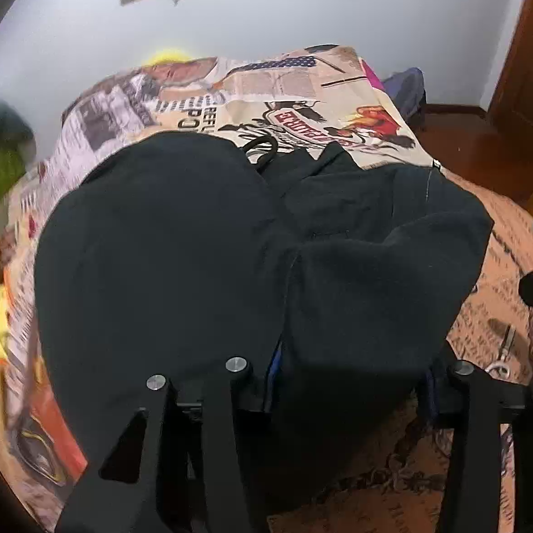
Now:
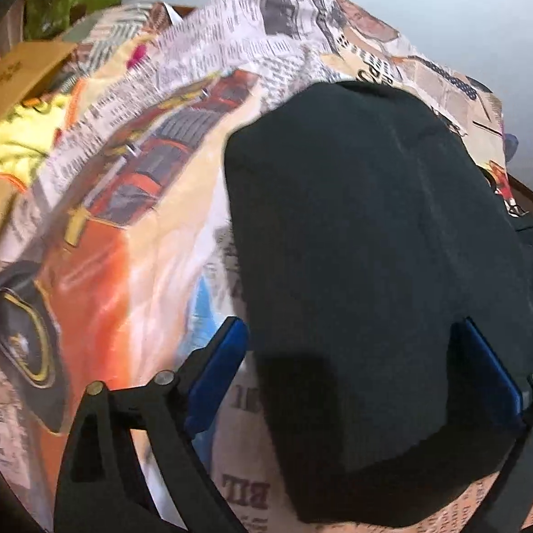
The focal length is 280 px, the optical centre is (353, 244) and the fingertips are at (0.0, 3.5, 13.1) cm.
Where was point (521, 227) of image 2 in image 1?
[312, 173]
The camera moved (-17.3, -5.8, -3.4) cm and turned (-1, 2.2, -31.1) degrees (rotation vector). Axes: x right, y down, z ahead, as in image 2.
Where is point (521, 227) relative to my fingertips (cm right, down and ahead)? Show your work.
Match in image 1: (312, 173)
Lens distortion: too large to triangulate
Depth by eye: about 26.9 cm
Right of the camera: about 18.7 cm
Down from the camera: about -1.8 cm
From the fingertips = (right, down, depth) - fingertips = (18.7, -1.8, 26.9) - (0.0, 3.5, 13.1) = (18.7, -5.3, 13.8) cm
Between the fingers? no
